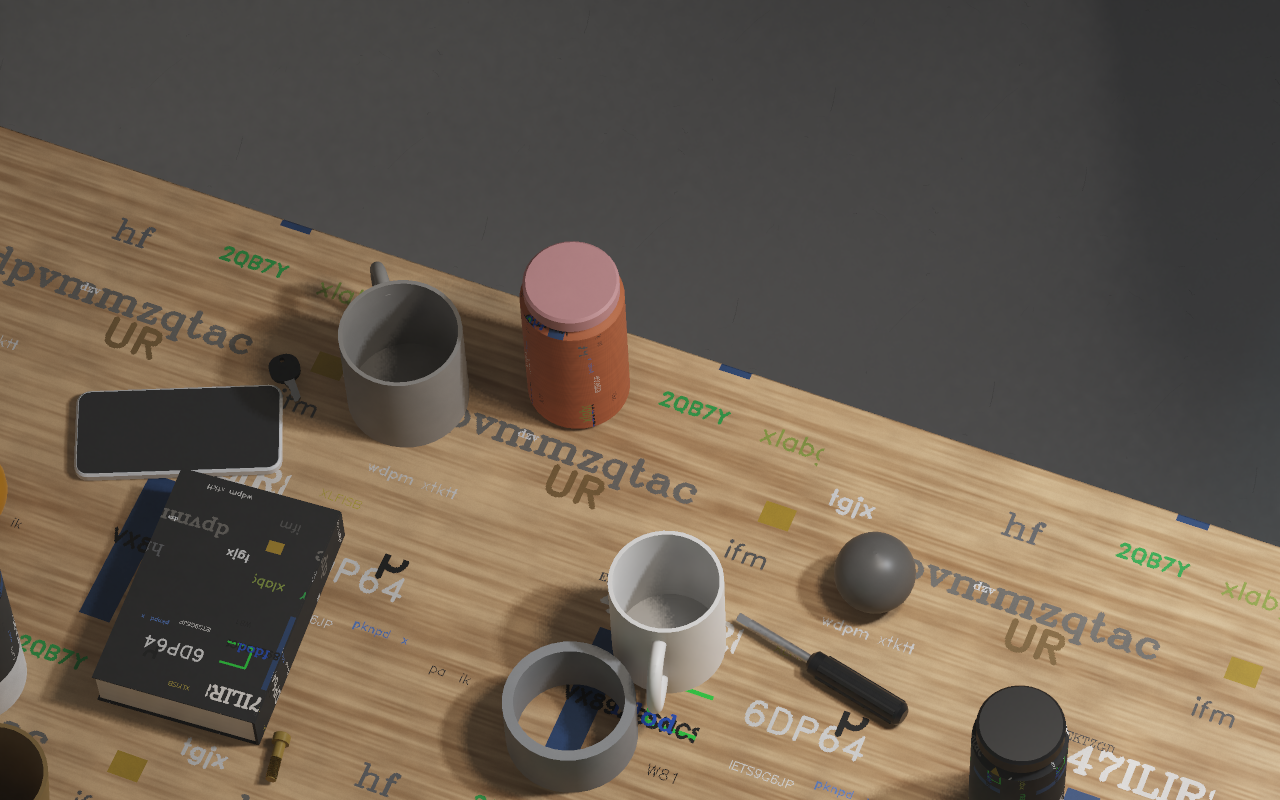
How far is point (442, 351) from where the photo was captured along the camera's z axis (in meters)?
3.716

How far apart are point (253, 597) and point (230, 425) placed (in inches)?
6.20

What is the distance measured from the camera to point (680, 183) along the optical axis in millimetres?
4755

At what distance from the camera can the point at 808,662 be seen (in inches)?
140.42

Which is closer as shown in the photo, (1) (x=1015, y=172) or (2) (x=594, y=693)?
(2) (x=594, y=693)

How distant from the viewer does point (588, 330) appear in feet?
11.734

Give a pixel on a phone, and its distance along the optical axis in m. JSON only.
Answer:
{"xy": [178, 432], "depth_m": 3.684}

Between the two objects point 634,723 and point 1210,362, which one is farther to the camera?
point 1210,362

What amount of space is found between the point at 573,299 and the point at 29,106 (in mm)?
1370

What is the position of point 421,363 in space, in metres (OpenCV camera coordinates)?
(-0.156, -0.026, 3.713)

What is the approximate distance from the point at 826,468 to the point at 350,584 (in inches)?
13.59

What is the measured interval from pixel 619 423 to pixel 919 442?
213mm

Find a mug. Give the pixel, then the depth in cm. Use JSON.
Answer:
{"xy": [403, 361], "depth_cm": 371.4}

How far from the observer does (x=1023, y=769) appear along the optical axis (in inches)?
134.06

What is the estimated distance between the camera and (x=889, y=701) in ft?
11.633

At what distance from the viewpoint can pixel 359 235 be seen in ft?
15.539

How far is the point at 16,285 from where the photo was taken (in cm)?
376.2

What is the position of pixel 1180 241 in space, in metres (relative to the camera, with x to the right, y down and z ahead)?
(0.490, -0.144, 4.707)
